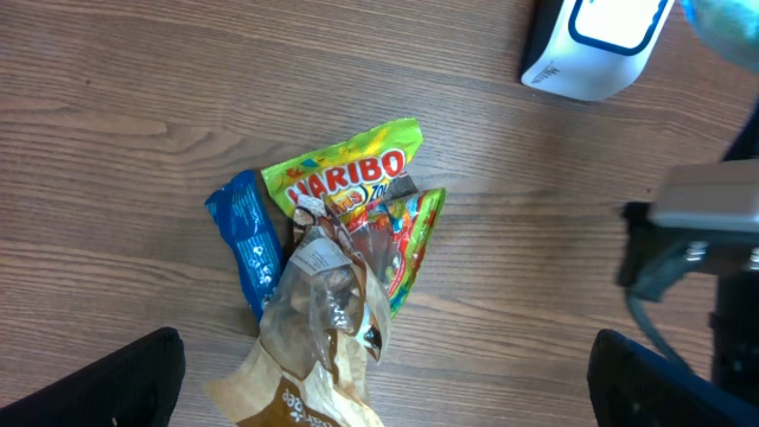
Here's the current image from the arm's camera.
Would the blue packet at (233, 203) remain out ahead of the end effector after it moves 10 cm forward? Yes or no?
yes
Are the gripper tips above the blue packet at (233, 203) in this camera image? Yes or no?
no
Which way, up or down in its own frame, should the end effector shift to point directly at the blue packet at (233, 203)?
down
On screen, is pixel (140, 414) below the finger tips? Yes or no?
yes
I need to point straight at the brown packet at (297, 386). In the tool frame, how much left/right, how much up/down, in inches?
left 2.3 in / down 6.1 in
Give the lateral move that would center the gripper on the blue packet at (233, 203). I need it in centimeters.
left 11.6 cm
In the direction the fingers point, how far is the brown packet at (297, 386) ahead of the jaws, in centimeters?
~11.9 cm
